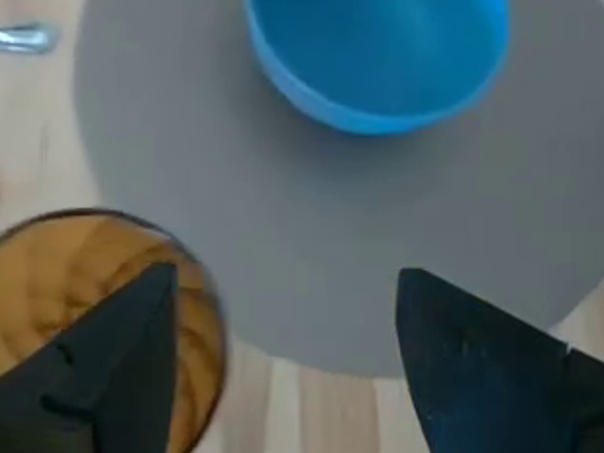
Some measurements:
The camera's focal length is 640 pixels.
Range to point column 293, row 59? Answer in a sentence.
The distance between the lens and point column 293, row 59 is 39 centimeters.
What is the Euclidean distance between point column 553, row 265 and point column 316, row 71? Answer in a sentence.
The Euclidean distance from point column 553, row 265 to point column 316, row 71 measures 19 centimeters.
If I drew a straight line from point column 242, row 81 to point column 477, row 238, how long would it be? Answer in a sentence.
Point column 477, row 238 lies at a distance from point column 242, row 81 of about 18 centimeters.
Tell me the distance between the camera and point column 553, row 265. Answer in a sentence.
The estimated depth of point column 553, row 265 from the camera is 41 centimeters.
